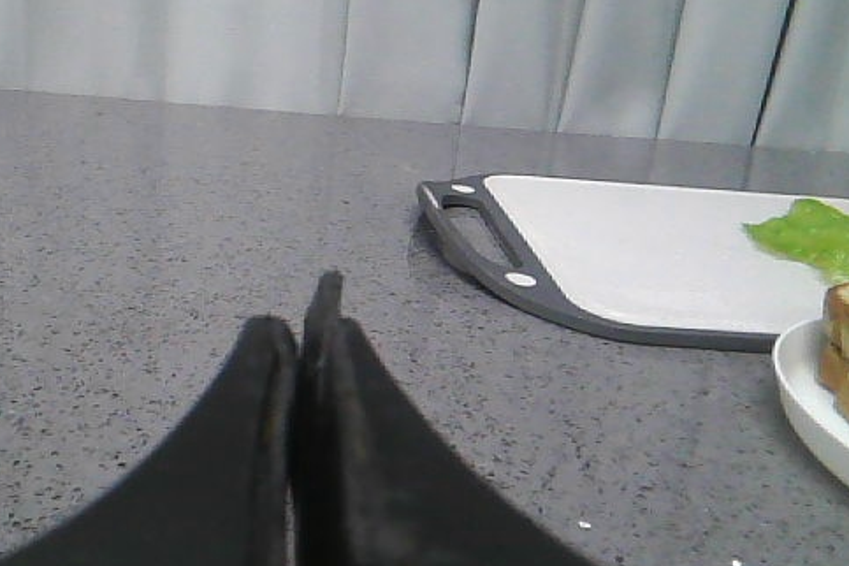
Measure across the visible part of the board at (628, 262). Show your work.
Real size: about 20.9 cm
Endpoints: (440, 248), (821, 278)
Size in the image = sqrt((821 - 440)^2 + (278 - 248)^2) = 382 px
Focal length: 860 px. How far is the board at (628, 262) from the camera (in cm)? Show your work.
Depth = focal length * real size / size in the image = 860 * 20.9 / 382 = 47.1 cm
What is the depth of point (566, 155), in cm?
72.0
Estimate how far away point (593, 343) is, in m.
0.389
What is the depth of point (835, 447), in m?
0.292
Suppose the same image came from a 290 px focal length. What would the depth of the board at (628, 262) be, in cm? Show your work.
Depth = focal length * real size / size in the image = 290 * 20.9 / 382 = 15.9 cm
